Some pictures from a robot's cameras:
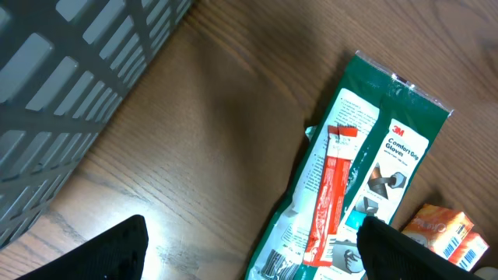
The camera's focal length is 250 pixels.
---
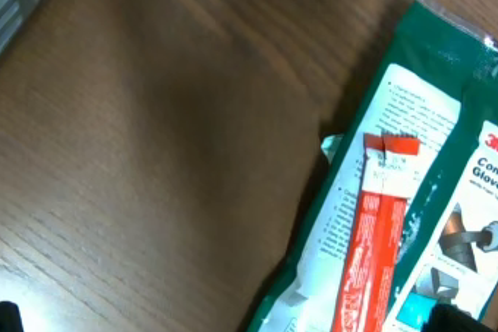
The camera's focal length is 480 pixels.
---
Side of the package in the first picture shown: right.
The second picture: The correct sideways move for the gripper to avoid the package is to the left.
